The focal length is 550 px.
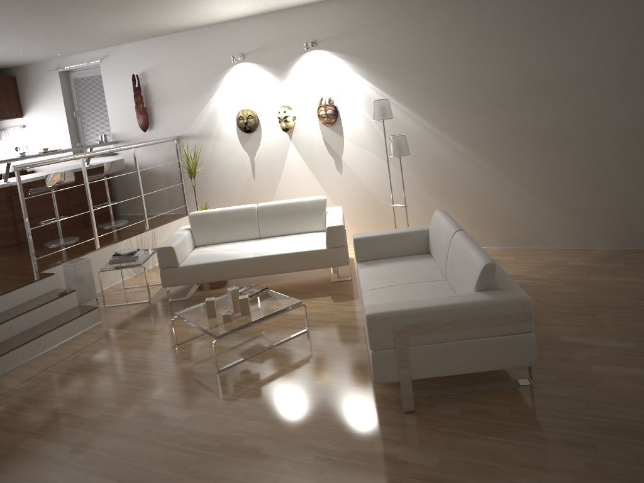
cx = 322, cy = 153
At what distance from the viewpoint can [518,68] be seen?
5301 mm

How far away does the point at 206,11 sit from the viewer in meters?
5.77

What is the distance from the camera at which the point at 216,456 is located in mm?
2858

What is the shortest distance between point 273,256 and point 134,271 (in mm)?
2199

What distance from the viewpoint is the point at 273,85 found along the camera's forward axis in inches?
256

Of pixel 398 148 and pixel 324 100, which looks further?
pixel 324 100

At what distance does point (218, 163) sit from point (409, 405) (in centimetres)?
457

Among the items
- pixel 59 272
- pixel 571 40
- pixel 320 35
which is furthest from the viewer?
pixel 320 35

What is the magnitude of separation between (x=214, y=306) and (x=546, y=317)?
242cm

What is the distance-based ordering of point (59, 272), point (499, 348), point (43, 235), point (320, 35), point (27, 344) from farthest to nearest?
point (43, 235), point (320, 35), point (59, 272), point (27, 344), point (499, 348)

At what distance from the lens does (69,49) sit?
7.27 metres

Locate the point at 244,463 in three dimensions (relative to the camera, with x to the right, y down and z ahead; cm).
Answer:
(-39, 156, 277)

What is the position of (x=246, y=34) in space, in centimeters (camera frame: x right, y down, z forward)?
(-89, -141, 655)

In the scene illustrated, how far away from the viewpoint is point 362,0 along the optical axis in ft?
19.3

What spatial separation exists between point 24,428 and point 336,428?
195cm

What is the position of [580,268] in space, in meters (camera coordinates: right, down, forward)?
(2.25, 1.00, 4.79)

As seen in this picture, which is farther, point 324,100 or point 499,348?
point 324,100

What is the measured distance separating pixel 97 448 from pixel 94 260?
10.2ft

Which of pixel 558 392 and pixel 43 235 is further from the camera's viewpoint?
pixel 43 235

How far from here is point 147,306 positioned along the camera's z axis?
17.3ft

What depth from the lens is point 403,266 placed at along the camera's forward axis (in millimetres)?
4214

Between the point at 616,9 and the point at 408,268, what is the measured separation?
2987mm

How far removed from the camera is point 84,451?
3.05 m
